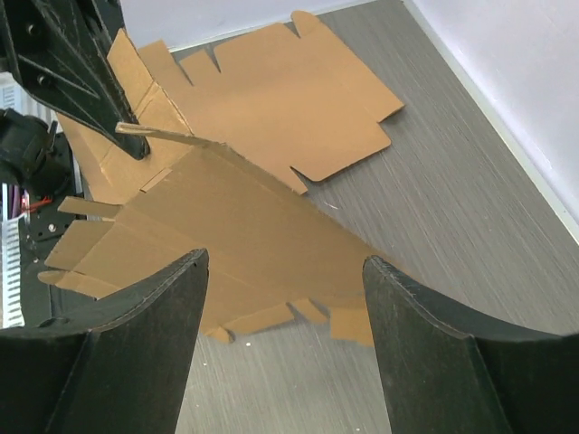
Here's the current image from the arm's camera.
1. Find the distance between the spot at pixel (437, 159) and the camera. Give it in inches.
23.3 inches
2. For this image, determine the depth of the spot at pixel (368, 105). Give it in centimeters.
63.3 centimeters
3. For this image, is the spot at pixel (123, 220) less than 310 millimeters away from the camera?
Yes
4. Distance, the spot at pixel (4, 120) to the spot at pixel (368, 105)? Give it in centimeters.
54.6 centimeters
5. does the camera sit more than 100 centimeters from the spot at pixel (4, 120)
No
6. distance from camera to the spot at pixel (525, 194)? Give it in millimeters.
561 millimeters
